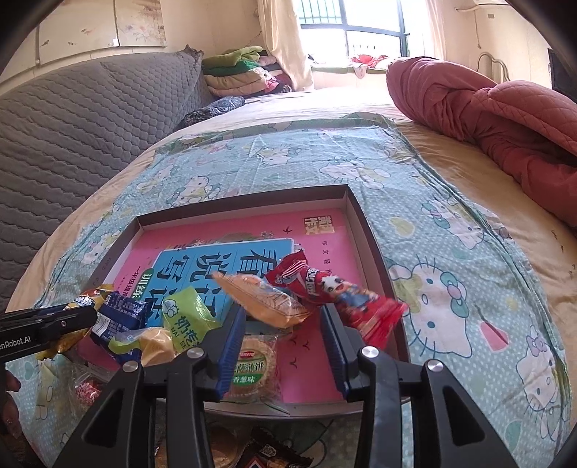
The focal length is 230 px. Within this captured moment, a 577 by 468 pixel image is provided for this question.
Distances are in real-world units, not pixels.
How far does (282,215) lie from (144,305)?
18.2 cm

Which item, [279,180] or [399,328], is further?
[279,180]

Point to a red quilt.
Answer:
(487, 112)

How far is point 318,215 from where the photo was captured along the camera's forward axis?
0.258 metres

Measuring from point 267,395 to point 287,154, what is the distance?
41.5cm

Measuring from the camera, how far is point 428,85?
429mm

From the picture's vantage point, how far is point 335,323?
0.091 meters

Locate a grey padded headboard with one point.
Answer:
(78, 112)

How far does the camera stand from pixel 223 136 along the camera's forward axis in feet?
1.916

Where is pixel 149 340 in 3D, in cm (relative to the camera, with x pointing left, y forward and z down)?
(9.6, 12.1, 7.2)

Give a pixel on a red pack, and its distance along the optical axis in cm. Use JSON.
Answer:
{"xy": [335, 293], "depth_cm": 13.2}

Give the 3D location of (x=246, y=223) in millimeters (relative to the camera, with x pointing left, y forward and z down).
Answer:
(50, 266, -13)

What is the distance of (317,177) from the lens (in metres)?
0.344

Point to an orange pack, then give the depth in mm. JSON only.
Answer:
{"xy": [265, 303], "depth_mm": 140}

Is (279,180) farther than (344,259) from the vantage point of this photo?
Yes

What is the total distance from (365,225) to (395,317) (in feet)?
0.332

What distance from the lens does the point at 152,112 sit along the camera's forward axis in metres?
0.838

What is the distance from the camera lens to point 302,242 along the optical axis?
228 millimetres

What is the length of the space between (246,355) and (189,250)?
165 millimetres

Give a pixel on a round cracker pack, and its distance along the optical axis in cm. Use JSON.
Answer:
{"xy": [254, 366], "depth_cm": 10.9}

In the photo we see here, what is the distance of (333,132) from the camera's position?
520mm

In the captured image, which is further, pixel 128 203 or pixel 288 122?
pixel 288 122
